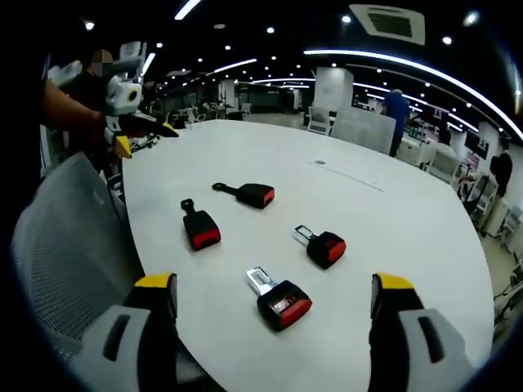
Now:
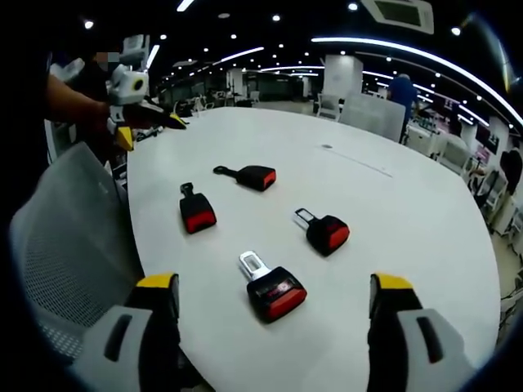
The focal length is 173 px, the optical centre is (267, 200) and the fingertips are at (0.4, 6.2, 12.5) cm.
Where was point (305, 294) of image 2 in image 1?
[310, 304]
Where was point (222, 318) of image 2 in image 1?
[234, 330]
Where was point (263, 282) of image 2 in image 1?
[272, 295]
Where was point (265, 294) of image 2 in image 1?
[275, 305]
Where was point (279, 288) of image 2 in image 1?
[287, 300]
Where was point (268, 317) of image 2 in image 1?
[278, 326]
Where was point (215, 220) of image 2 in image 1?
[219, 237]
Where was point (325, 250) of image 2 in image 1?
[325, 263]
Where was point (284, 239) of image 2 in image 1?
[286, 255]
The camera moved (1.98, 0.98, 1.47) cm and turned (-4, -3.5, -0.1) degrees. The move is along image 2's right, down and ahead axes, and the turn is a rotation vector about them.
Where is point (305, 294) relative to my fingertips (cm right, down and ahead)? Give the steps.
Match in image 1: (310, 304)
Lens distortion: too large to triangulate
Estimated depth ~ 15.3 cm
Right of the camera ~ 3.8 cm
Down from the camera ~ 9.4 cm
Offset = (right, down, depth) - fingertips = (3.8, 9.4, 15.3) - (0.4, 6.2, 12.5) = (3.4, 3.2, 2.8) cm
If I closed now, would that point be between the fingertips? no
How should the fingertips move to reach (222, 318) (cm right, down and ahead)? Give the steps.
Match in image 1: (234, 330)
Lens distortion: too large to triangulate
Estimated depth ~ 14.4 cm
Right of the camera ~ -4.6 cm
Down from the camera ~ 12.2 cm
Offset = (right, down, depth) - fingertips = (-4.6, 12.2, 14.4) - (0.4, 6.2, 12.5) = (-5.0, 6.0, 1.9) cm
If I closed now, would that point be between the fingertips? no
